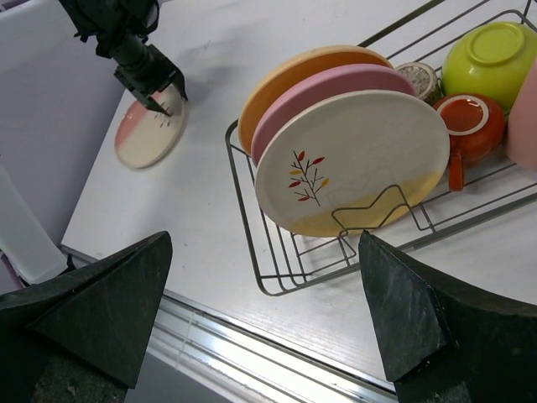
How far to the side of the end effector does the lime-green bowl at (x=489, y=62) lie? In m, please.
0.235 m right, roughly.
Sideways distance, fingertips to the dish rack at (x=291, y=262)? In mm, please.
28 mm right to line up with the dish rack at (x=291, y=262).
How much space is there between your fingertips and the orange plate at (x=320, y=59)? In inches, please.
Distance is 9.0 in.
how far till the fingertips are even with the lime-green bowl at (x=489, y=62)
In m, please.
Approximately 0.260 m.
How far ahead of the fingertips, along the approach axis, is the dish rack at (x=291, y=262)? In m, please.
About 0.157 m along the axis.
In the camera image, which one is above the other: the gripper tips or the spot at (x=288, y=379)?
In the camera image, the gripper tips are above the spot at (x=288, y=379).
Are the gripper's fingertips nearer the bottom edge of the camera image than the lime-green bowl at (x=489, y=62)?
Yes.
